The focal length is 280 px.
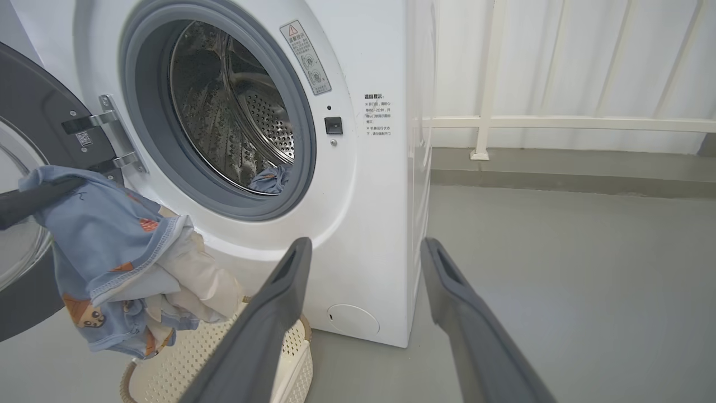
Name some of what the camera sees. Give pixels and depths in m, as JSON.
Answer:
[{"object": "white railing", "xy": [559, 123], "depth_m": 0.898}]

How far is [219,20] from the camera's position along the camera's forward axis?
29.1cm

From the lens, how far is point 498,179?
3.106 ft

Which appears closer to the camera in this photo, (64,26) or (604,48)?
(64,26)

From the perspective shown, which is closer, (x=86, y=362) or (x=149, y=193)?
(x=149, y=193)

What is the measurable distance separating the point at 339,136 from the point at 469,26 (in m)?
0.779

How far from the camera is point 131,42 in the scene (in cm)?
34.4

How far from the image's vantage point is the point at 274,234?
0.463 m

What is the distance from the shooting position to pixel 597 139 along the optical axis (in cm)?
95.9

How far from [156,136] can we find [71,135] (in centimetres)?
10.7

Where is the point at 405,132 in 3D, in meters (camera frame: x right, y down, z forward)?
(0.052, -0.072, 0.293)

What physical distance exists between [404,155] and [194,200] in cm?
38.5

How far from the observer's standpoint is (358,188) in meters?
0.345

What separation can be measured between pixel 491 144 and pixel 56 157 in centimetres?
118.8

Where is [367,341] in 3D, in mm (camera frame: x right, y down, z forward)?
(21, 281, 545)

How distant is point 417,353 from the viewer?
514 mm

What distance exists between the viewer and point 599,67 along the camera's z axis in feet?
2.661

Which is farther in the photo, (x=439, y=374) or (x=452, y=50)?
(x=452, y=50)
